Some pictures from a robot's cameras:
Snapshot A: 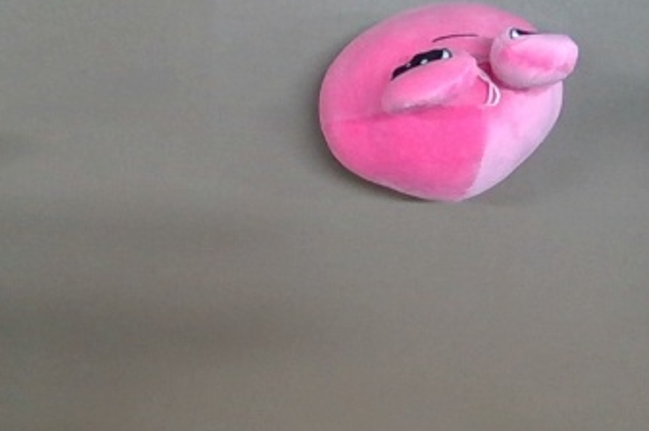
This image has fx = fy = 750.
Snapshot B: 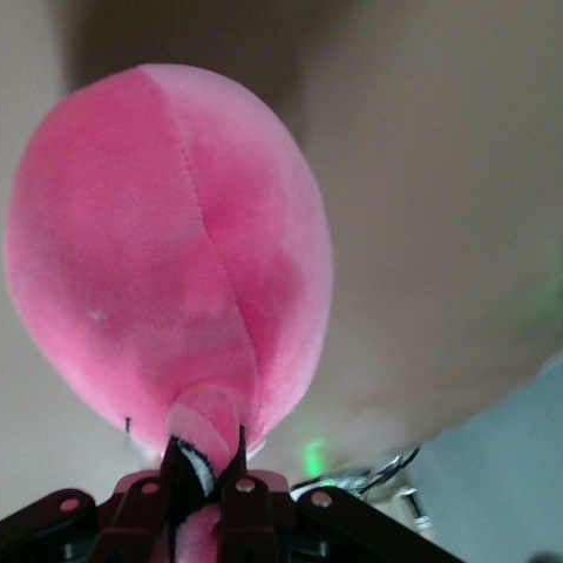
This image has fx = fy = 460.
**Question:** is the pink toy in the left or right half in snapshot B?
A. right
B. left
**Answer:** B

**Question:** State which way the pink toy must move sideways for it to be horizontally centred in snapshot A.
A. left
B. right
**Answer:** A

